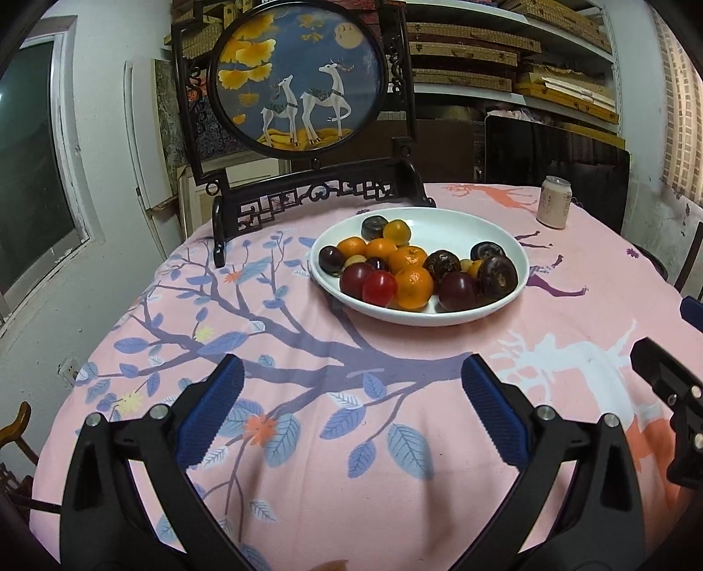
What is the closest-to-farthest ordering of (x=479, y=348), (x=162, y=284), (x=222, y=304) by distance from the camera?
1. (x=479, y=348)
2. (x=222, y=304)
3. (x=162, y=284)

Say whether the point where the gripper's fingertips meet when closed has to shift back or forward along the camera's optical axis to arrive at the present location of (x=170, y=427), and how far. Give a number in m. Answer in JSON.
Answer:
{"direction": "back", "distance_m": 0.072}

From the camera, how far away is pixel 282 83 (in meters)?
0.334

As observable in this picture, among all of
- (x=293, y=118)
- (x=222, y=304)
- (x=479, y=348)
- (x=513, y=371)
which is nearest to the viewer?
(x=513, y=371)

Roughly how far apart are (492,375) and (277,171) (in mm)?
1212

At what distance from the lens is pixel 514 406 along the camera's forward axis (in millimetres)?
69

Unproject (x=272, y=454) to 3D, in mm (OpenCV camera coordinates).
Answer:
(-54, 120, 151)

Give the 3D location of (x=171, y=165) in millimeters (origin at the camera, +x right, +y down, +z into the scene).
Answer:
(-961, -605, 1116)

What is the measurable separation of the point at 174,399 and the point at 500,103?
1473 millimetres

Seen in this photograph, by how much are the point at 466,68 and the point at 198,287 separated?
131.7cm

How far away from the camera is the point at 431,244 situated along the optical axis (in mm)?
359

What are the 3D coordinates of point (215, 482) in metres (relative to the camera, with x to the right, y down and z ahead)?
(-0.093, 0.140, 0.128)

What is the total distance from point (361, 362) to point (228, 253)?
0.307 meters

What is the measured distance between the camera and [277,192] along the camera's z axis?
430 mm

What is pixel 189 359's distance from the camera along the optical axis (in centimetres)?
22.7

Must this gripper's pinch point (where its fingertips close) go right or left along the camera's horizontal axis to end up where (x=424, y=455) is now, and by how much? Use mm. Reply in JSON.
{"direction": "right", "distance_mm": 48}

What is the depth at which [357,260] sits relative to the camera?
0.293m

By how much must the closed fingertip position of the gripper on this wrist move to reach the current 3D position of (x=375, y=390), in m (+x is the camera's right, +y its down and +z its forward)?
(0.019, 0.050, 0.061)

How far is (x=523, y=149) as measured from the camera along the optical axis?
0.905m

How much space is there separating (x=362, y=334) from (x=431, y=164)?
3.477 feet

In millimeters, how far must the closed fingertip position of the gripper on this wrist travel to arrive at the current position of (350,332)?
115

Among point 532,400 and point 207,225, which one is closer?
point 532,400

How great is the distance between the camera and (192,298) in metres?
0.314

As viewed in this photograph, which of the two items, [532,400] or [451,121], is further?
[451,121]

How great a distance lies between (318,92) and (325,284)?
13.03 inches

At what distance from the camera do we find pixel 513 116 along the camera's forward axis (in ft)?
3.002

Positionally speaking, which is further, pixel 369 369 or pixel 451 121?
pixel 451 121
